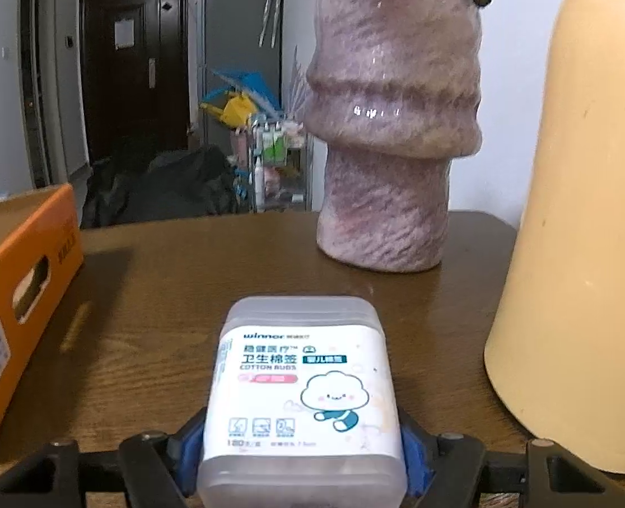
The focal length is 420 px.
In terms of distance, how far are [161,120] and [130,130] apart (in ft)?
1.177

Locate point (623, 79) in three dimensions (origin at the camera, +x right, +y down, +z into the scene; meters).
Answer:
(0.112, -0.069, 0.111)

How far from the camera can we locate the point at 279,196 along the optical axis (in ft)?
6.369

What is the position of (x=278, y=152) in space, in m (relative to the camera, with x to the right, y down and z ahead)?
(-0.143, -0.434, 1.730)

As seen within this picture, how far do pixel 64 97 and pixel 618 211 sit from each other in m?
4.467

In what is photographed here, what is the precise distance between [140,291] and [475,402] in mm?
233

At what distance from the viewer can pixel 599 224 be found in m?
0.134

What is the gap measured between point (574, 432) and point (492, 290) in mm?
162

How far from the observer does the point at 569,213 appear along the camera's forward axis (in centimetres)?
14.8

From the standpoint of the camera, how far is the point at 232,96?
7.805ft

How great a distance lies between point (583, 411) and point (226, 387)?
15.1 centimetres

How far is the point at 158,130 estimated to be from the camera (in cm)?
422.1

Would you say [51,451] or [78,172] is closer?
[51,451]

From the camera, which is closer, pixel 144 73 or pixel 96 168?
pixel 96 168

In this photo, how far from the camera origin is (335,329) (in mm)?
137

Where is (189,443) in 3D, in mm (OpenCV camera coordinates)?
(-32, 49, 97)

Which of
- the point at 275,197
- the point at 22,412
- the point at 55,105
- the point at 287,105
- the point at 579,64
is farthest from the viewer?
the point at 55,105

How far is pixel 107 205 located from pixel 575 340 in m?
1.347

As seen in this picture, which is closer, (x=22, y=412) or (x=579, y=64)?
(x=579, y=64)

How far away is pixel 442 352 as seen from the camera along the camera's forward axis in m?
0.230

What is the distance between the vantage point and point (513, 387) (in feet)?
0.591

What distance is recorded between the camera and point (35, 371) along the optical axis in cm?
19.8

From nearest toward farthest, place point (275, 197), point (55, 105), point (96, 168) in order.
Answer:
point (96, 168), point (275, 197), point (55, 105)
